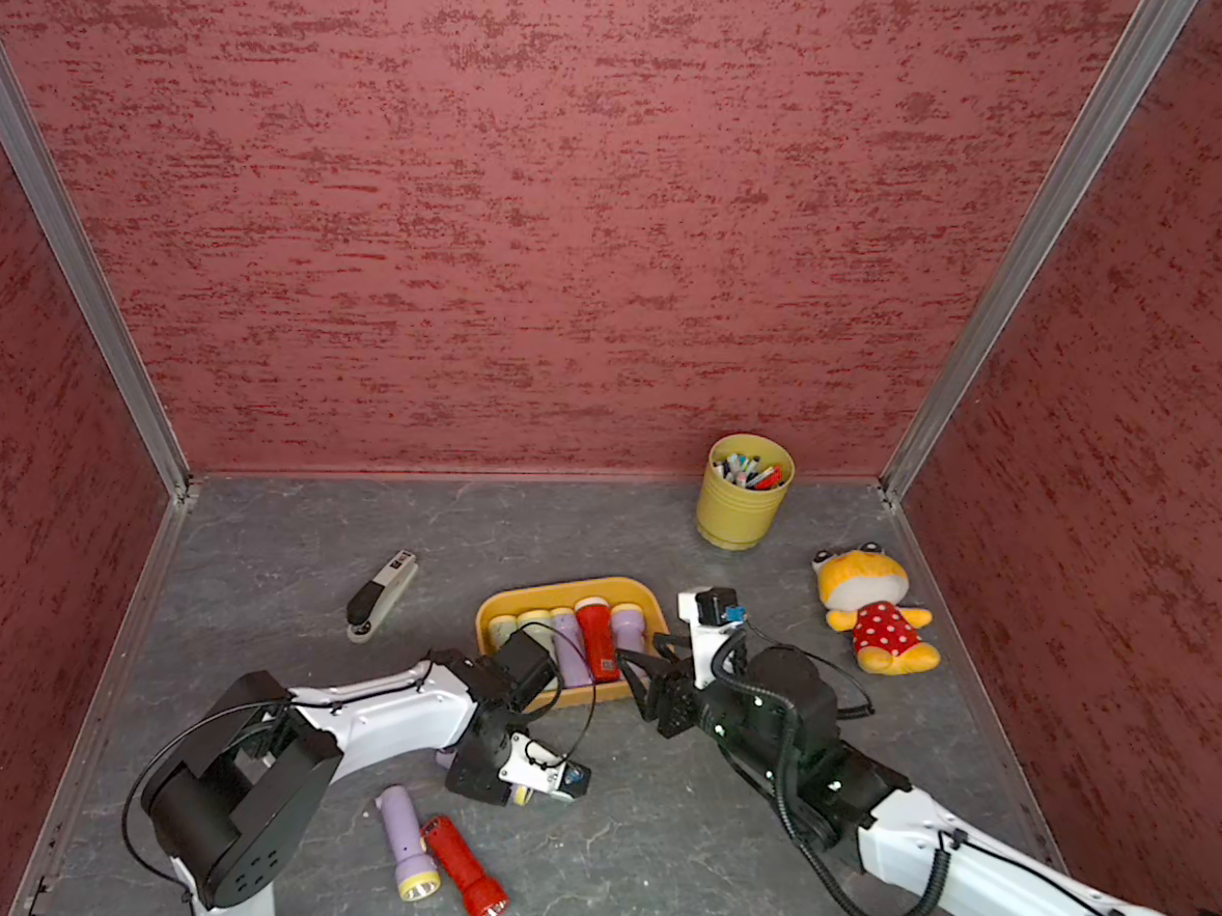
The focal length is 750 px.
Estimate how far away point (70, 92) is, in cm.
82.2
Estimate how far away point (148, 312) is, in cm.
103.7
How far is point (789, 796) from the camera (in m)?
0.612
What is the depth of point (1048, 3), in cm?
75.9
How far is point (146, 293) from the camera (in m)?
1.011
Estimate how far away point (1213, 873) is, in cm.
71.3
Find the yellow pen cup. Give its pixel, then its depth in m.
(743, 493), 1.032 m
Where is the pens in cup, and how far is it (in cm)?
(748, 473), 110.2 cm
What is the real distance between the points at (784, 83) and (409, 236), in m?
0.453
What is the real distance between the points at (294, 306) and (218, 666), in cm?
49.7
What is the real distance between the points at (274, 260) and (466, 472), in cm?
44.8
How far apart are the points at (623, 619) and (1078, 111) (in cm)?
77.6
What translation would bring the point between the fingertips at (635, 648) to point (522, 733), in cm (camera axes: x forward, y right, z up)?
2.7, -12.1, -9.8
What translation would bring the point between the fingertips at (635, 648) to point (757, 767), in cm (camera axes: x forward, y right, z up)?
-14.9, 8.1, -8.4
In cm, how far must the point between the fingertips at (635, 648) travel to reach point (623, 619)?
21.1
